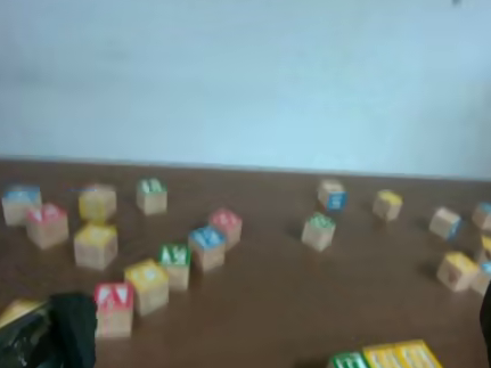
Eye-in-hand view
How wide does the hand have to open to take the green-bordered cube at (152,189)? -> around 3.7 cm
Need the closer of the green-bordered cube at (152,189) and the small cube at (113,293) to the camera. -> the small cube
